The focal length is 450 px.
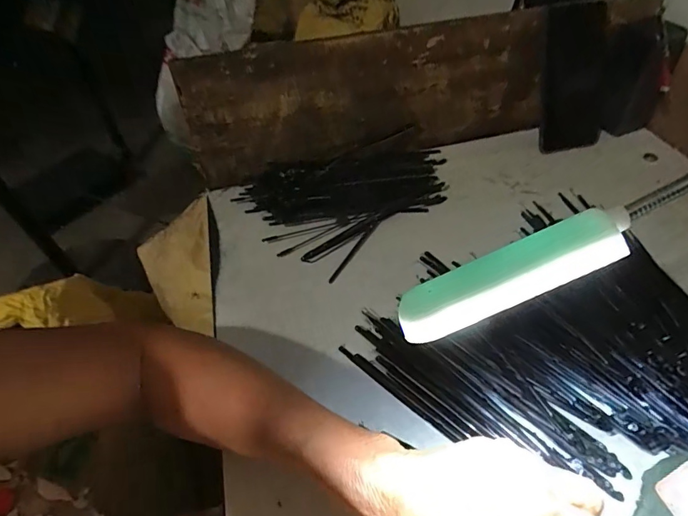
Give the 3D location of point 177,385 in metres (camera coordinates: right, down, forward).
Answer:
(-0.106, 0.081, 0.285)

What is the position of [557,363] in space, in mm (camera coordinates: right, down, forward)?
(169, 84, 355)

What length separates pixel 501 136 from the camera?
1.998 feet

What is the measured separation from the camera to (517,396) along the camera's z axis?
0.350 metres

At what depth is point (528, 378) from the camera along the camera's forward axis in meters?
0.359

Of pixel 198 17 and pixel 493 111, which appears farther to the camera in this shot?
pixel 198 17

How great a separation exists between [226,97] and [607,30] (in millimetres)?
459

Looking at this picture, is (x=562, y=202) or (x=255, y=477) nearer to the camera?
(x=255, y=477)

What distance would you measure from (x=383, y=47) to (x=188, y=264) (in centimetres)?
51.4

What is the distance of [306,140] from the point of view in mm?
557

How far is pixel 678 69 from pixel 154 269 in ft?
2.788

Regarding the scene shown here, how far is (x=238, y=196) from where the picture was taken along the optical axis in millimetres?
541

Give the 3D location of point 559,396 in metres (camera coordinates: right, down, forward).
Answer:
(0.166, 0.107, 0.347)

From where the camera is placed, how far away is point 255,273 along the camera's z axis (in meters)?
0.467

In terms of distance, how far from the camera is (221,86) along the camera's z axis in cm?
49.6

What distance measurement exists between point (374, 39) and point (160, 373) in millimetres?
420

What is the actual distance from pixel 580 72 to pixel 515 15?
0.388 ft

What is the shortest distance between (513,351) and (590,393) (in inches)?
2.41

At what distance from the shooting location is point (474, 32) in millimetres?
514

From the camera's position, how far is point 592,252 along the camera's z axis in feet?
0.514

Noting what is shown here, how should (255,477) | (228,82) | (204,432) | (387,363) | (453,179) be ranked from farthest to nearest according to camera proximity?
1. (453,179)
2. (228,82)
3. (387,363)
4. (255,477)
5. (204,432)

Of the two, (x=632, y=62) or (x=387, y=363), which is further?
(x=632, y=62)

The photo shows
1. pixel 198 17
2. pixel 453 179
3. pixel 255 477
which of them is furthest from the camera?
pixel 198 17
